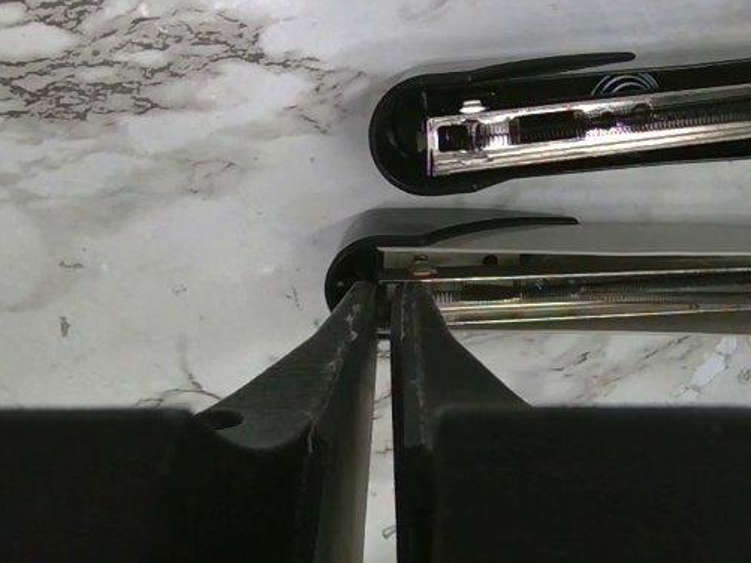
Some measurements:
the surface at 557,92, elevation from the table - 1.0 inches
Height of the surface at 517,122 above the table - 1.0 inches
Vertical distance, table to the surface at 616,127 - 1.0 inches
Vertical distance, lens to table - 6.5 inches
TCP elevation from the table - 1.2 inches
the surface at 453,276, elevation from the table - 0.8 inches
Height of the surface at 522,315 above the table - 0.9 inches
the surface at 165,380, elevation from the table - 0.0 inches
